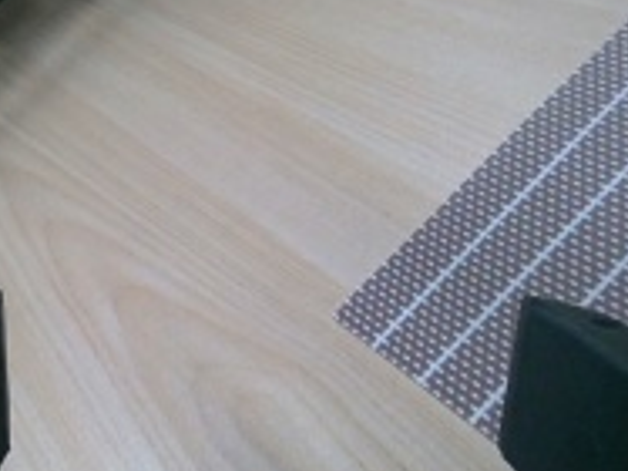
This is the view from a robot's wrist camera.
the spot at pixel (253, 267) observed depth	0.178 m
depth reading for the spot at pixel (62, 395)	0.173 m
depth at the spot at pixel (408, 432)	0.142 m
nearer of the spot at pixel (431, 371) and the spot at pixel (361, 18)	the spot at pixel (431, 371)
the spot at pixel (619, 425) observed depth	0.082 m
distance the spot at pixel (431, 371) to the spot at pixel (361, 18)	0.115 m
